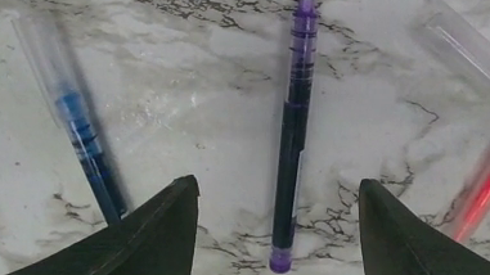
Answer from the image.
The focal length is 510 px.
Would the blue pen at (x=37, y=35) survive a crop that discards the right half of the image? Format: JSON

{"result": "yes"}

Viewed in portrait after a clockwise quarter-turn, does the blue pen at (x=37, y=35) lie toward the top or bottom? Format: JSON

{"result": "top"}

